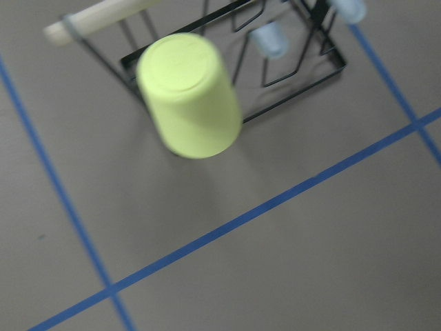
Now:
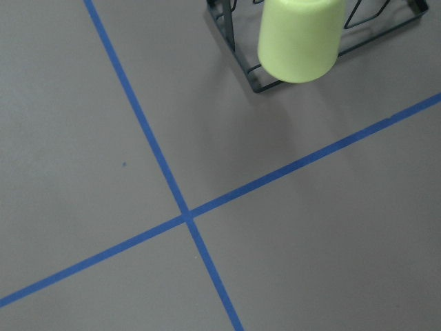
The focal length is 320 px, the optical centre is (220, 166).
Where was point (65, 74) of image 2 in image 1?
out of view
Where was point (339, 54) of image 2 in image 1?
[260, 113]
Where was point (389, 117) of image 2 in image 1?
[316, 175]
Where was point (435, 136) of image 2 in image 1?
[364, 192]
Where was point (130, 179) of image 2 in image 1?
[50, 253]
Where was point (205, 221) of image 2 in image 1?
[131, 294]
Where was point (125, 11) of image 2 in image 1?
[41, 76]
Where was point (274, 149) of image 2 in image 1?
[200, 214]
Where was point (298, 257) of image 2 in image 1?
[229, 329]
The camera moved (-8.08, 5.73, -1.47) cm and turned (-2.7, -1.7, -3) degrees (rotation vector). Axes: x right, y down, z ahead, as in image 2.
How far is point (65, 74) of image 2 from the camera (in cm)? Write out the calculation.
In image 1: out of view, so can't triangulate
Estimated depth ≈ 41.2 cm
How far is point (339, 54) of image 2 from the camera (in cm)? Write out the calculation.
In image 1: (260, 113)
Lens distortion: small
Corrected for the turn = (260, 113) rotated by (2.7, 1.7, 3) degrees = (273, 100)
Shift in x = 273 - 339 = -66 px
Pixels from centre = 273 - 220 = 53 px
Depth = (focal length * move right - pixels from centre * move ahead) / shift = (320 * (-8.08) - 53 * (-1.47)) / (-66) = (-2585.6 - (-77.91)) / (-66) = -2507.69 / (-66) = 38.0 cm
